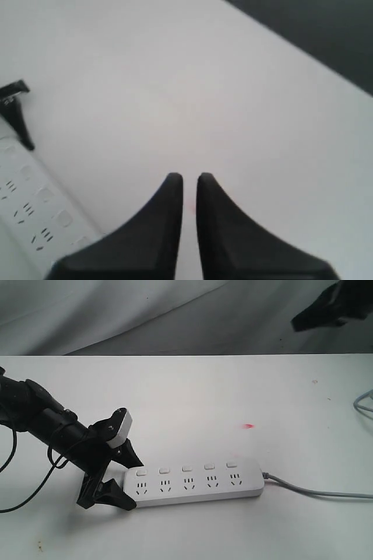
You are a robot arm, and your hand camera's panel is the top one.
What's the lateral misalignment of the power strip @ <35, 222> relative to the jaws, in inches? 7.0 to the left
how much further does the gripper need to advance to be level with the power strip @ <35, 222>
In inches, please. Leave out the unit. 7.2
